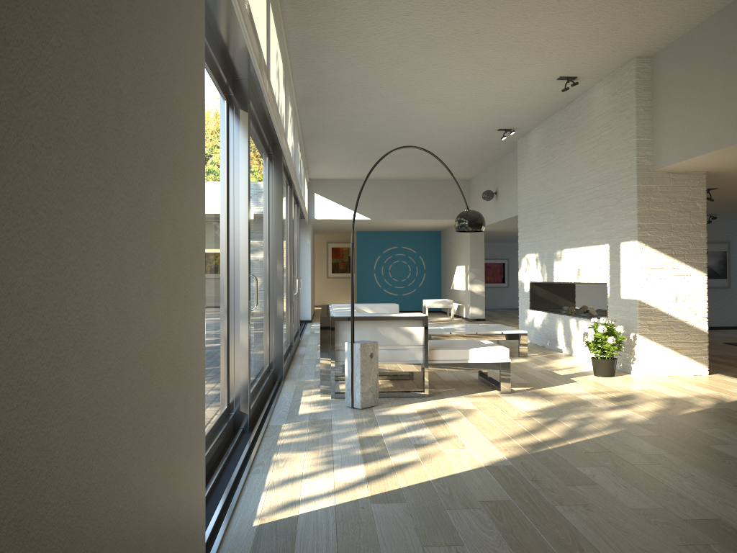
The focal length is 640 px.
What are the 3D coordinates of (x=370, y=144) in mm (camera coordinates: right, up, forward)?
(28, 1951, 10054)

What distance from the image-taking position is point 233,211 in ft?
13.1

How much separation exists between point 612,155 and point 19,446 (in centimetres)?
663

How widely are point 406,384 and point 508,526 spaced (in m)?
3.23

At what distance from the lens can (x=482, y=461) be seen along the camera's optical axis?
10.8 ft

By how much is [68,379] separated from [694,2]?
17.7 ft

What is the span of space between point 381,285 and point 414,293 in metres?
0.94

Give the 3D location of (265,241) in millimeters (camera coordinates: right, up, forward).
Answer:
(-903, 233, 5583)

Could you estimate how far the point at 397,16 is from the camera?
513 cm

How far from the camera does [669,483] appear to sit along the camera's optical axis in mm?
2923

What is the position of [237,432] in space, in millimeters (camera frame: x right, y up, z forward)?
(-821, -1025, 3988)

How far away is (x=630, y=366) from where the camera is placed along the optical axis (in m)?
6.22

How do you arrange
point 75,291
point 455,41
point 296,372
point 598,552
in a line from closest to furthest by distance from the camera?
point 75,291
point 598,552
point 455,41
point 296,372

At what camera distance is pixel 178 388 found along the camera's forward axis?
1692 millimetres

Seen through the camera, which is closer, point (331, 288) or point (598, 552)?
point (598, 552)

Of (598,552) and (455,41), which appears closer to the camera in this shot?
(598,552)

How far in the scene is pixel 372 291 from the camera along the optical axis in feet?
56.0

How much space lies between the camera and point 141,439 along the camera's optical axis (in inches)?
53.3

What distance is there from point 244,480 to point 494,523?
3.84 ft

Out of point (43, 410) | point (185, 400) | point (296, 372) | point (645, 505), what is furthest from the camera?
point (296, 372)

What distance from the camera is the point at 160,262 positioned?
59.8 inches

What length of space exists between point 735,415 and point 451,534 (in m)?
2.95
